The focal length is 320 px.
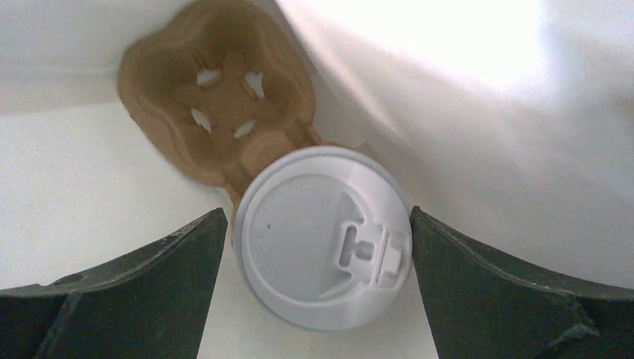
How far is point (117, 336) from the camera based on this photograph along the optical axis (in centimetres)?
6.9

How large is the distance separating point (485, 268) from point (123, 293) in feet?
0.287

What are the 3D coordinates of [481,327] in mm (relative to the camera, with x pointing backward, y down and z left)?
(-84, 39, -42)

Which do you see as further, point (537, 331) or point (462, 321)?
point (462, 321)

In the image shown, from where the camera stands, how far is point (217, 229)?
136mm

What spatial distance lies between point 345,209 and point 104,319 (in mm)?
95

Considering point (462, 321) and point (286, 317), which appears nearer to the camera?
point (462, 321)

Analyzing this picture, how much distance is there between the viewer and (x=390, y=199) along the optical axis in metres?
0.142

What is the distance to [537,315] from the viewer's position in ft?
0.206

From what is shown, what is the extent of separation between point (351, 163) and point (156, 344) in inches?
3.71

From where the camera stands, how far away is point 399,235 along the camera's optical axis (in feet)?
0.464

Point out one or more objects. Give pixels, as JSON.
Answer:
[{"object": "coffee", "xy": [323, 235]}, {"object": "brown carrier", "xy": [217, 98]}]

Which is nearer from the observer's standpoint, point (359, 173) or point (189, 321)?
point (189, 321)

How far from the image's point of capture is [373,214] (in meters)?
0.140

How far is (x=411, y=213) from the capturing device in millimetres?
146

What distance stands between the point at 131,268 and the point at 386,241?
9.6cm

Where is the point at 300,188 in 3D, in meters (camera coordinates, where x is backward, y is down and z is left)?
(-0.139, 0.004, 0.008)

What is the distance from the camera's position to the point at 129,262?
8.7cm
